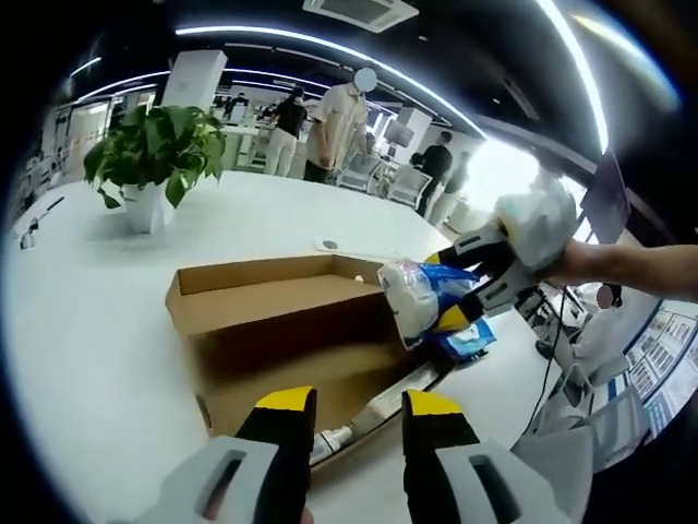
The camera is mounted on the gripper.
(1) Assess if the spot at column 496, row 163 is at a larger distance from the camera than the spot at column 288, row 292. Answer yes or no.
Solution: Yes
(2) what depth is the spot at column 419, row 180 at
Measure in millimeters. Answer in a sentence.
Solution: It's 2667 mm away.
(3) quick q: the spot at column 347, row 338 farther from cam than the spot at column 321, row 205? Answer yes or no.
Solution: No
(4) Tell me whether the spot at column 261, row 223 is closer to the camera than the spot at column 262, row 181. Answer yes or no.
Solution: Yes
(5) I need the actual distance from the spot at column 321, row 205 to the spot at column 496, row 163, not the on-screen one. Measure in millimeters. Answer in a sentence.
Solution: They're about 4707 mm apart.
